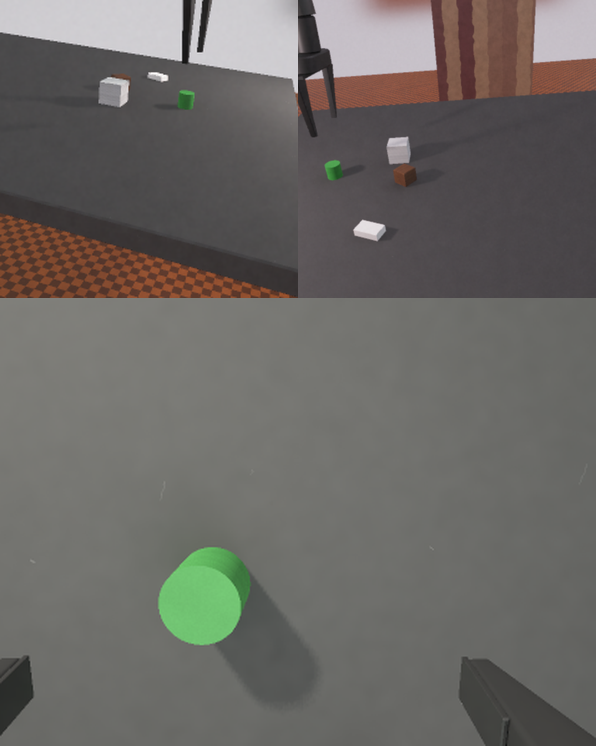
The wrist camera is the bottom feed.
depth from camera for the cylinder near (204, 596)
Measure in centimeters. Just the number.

20.6

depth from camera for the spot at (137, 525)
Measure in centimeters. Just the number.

23.2

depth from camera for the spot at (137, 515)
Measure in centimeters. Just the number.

23.1

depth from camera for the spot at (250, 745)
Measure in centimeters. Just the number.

24.7

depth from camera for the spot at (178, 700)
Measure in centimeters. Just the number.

24.5

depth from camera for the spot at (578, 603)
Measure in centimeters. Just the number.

23.1

